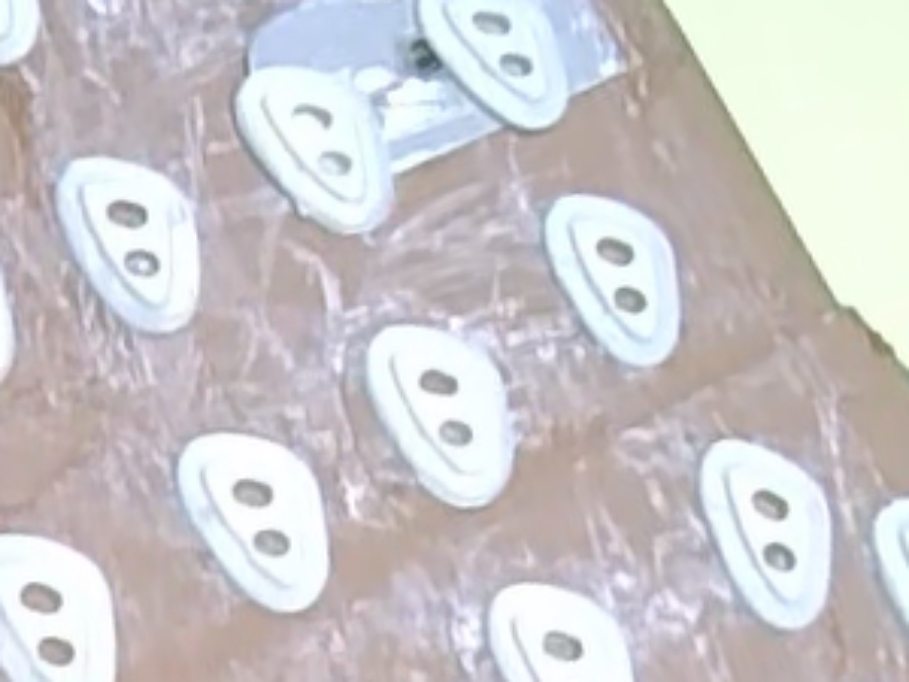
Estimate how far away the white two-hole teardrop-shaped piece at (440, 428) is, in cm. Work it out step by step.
Edge pixels: (389, 327), (489, 504)
Actual size ≈ 2.8 cm
Size in pixels = √((489 − 389)² + (504 − 327)²) = 203 px
Focal length ≈ 1800 px
Distance from the camera = focal length × actual size / size in pixels = 1800 × 2.8 / 203 = 24.8 cm
